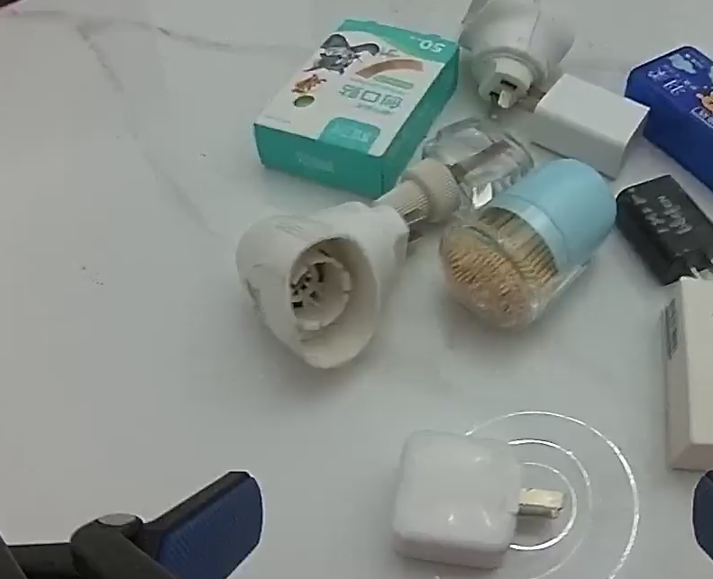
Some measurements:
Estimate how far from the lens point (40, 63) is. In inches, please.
17.0 inches
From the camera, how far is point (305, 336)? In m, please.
0.256 meters
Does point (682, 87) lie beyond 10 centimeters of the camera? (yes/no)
Yes
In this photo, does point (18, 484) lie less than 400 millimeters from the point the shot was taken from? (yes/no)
Yes
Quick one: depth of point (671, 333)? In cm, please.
25.1 centimeters
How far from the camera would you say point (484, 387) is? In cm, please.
26.0 centimeters
